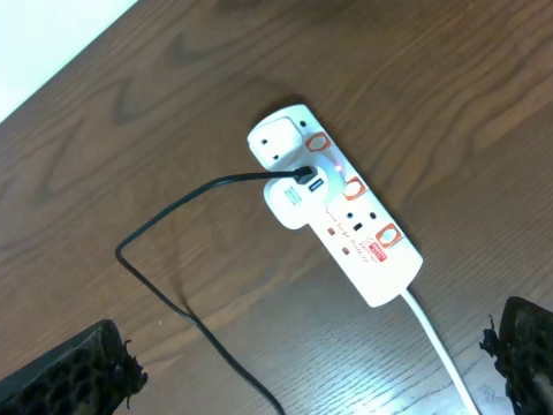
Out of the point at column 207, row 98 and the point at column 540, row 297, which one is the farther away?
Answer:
The point at column 207, row 98.
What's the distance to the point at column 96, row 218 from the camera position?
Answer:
43.5 cm.
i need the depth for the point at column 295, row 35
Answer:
38.2 cm.
